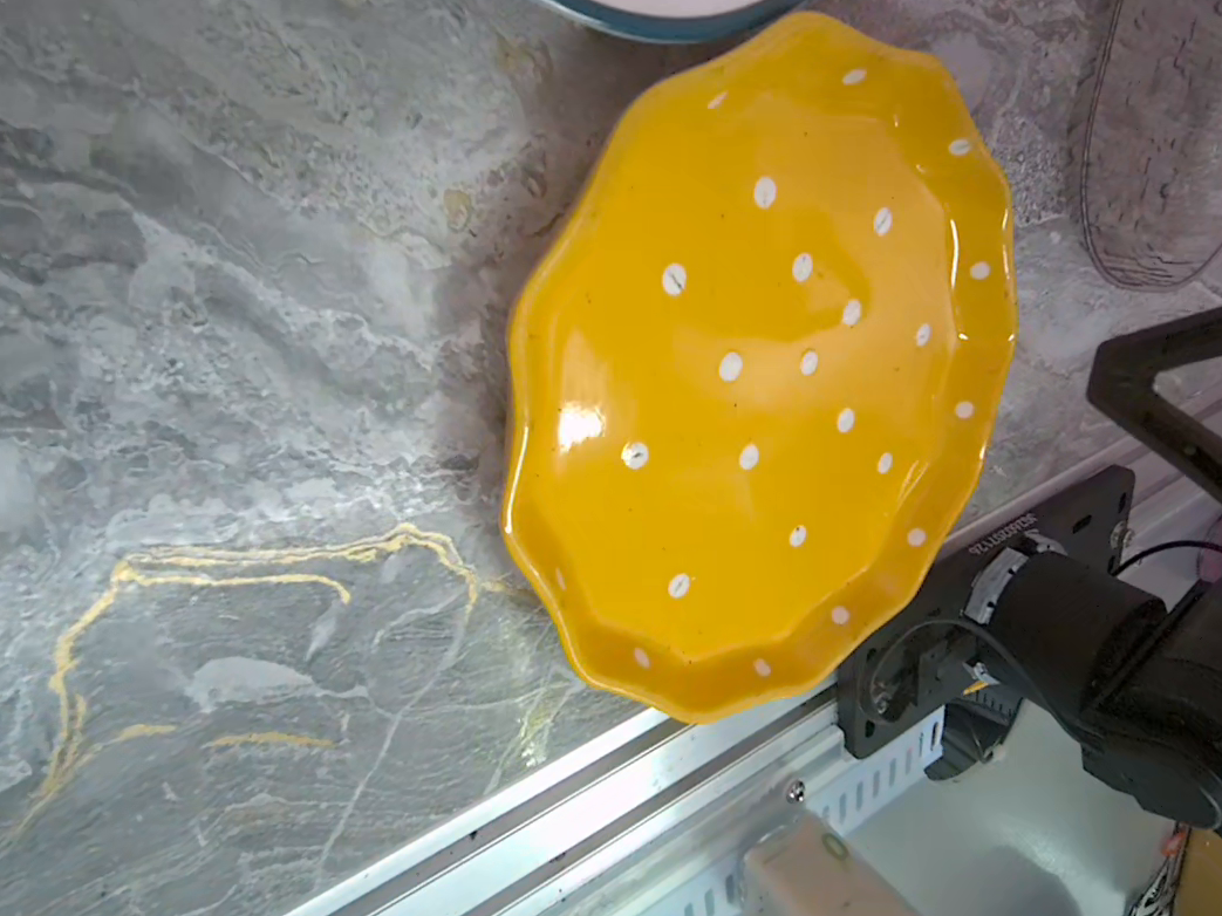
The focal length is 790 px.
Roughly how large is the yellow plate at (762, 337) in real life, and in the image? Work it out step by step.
Real size ≈ 19.4 cm
Edge pixels: (584, 678), (935, 60)
Size in pixels = sqrt((935 - 584)^2 + (678 - 60)^2) = 711 px
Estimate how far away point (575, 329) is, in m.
0.20
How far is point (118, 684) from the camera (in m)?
0.18
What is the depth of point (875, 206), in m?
0.25
